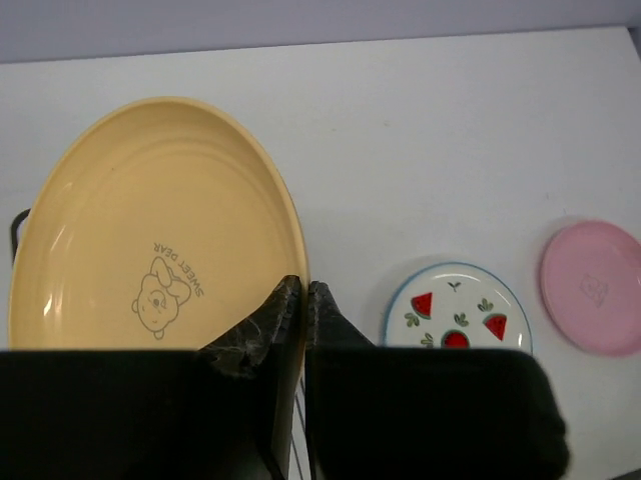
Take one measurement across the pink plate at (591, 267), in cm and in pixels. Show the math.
Real span ≈ 19.2 cm
Opposite edges: (590, 221), (590, 350)
Apparent span = 350 - 221 = 129 px
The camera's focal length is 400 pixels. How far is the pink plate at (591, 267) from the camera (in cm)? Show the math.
Distance = focal length × real span / apparent span = 400 × 19.2 / 129 = 59.5 cm
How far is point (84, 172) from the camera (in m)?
0.23
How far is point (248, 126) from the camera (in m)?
0.55
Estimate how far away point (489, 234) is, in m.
0.58
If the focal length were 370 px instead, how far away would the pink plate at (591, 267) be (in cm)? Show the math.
Distance = focal length × real span / apparent span = 370 × 19.2 / 129 = 55.1 cm
